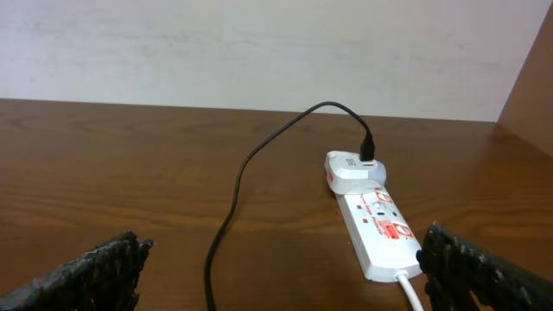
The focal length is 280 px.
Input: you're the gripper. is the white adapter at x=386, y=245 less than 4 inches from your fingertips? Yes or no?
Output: No.
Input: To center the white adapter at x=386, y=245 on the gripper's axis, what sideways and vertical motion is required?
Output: Right: 4.4 inches / down: 5.0 inches.
